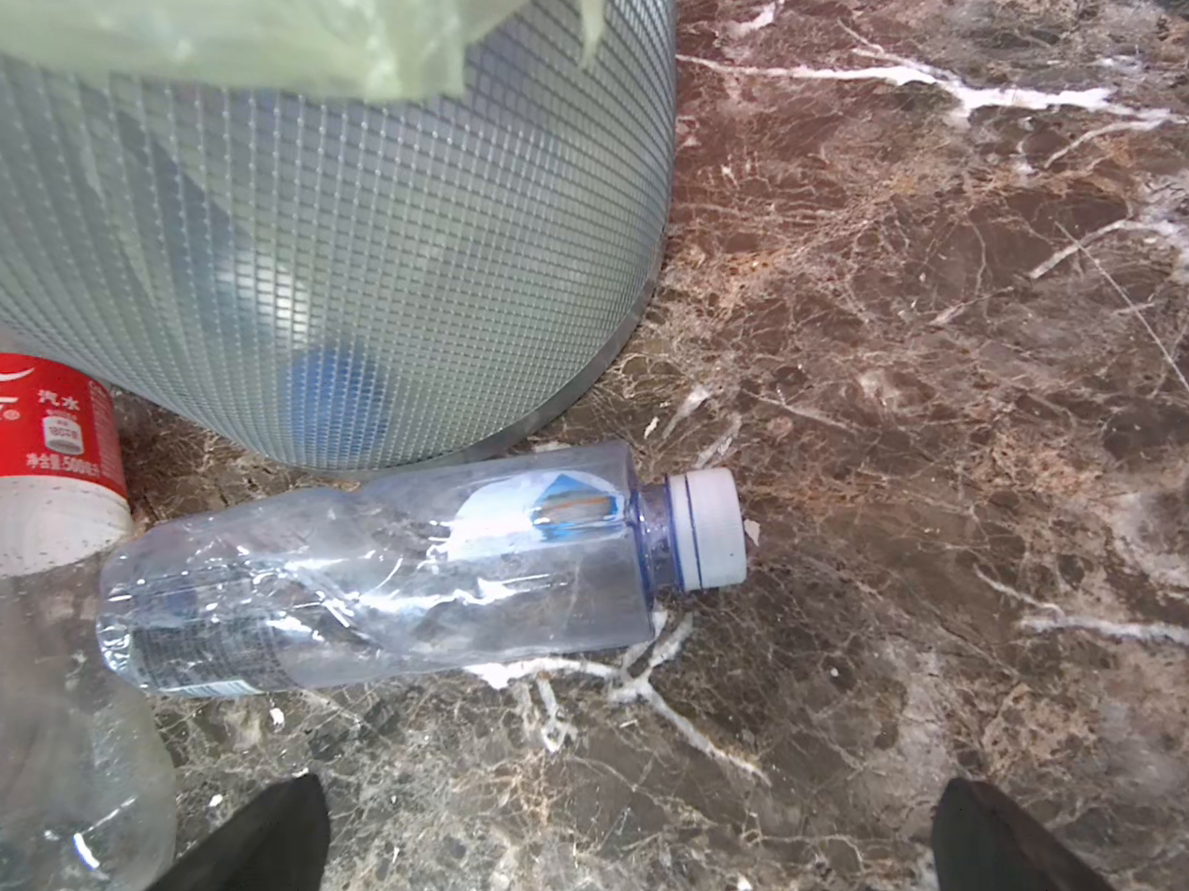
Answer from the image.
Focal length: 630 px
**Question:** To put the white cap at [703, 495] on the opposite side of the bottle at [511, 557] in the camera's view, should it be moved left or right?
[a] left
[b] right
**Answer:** a

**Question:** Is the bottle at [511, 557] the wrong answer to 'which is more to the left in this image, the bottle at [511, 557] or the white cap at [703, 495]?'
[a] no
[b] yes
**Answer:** a

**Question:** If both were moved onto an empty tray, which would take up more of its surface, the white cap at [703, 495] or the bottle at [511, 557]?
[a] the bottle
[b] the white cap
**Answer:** a

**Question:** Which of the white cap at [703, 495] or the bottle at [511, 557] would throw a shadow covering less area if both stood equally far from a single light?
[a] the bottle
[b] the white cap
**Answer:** b

